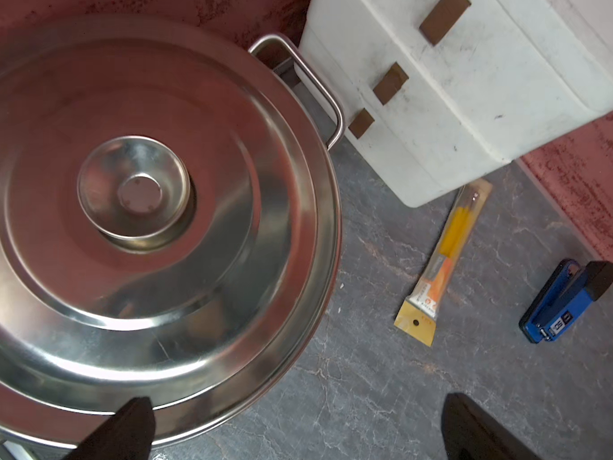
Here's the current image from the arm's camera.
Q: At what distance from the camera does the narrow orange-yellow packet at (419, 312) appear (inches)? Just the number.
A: 15.7
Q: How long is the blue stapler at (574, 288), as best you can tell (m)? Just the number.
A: 0.149
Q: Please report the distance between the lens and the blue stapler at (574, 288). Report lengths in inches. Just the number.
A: 17.1
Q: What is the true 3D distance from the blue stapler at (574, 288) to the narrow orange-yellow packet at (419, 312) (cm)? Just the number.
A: 24.2
